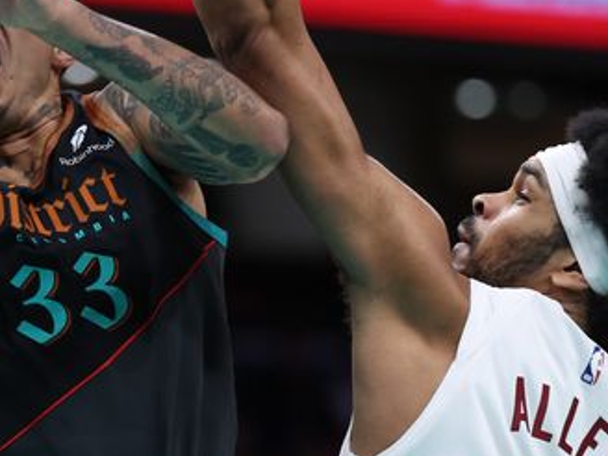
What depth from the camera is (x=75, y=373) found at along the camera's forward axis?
12.6 feet

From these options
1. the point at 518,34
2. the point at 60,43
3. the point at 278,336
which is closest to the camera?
the point at 60,43

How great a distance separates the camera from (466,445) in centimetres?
381

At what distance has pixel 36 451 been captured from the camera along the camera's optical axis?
3.78 metres

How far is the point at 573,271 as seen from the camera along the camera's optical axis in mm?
4127

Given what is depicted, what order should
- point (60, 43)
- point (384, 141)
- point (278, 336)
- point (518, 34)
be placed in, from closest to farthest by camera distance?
point (60, 43), point (518, 34), point (278, 336), point (384, 141)

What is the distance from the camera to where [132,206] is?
12.9 feet

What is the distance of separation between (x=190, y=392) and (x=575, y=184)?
88 centimetres

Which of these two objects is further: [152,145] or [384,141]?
[384,141]

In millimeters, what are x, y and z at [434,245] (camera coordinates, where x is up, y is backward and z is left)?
(-33, -3817, -247)

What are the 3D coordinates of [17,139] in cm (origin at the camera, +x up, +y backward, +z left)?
(18, -402, 58)

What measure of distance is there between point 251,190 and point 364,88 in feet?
6.28

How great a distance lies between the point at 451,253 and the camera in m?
4.04

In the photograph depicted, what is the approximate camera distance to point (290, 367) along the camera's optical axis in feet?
49.3

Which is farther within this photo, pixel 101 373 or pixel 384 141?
pixel 384 141

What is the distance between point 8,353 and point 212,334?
44 centimetres

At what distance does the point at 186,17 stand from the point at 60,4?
8.02 m

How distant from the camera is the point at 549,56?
12480 mm

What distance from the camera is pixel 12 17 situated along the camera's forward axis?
342cm

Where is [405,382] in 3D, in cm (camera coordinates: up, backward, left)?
(-29, -382, -19)

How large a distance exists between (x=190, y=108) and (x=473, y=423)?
813mm

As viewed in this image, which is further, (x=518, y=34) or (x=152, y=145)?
(x=518, y=34)

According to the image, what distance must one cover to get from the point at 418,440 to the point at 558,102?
1446cm
